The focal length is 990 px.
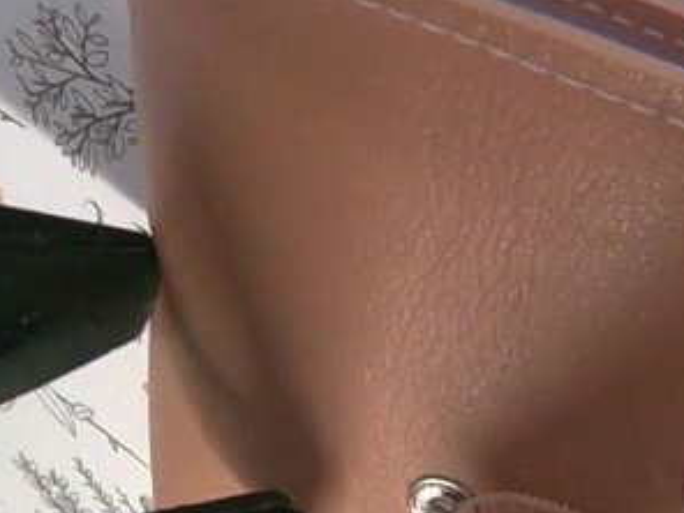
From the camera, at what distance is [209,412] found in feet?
0.401

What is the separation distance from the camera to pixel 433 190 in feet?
0.284

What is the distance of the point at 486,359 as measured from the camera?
9.1 centimetres

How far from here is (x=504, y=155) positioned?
8.1cm

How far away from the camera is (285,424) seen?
11.2 cm

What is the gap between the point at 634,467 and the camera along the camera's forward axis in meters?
0.088

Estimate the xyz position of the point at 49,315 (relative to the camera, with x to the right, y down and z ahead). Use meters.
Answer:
(-0.034, 0.007, 0.120)

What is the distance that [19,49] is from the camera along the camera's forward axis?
141mm

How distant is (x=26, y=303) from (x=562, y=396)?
0.202 feet

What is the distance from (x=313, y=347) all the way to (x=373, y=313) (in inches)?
0.39

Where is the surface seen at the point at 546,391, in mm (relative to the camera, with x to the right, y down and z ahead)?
(19, 12, 89)

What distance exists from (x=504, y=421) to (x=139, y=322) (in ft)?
0.180

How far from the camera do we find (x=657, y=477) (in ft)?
0.286

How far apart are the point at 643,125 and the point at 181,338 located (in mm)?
67

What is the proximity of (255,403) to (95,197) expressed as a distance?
0.049 meters

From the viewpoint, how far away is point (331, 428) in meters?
0.107

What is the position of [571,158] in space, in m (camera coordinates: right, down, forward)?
(0.018, -0.008, 0.078)

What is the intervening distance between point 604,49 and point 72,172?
95 mm
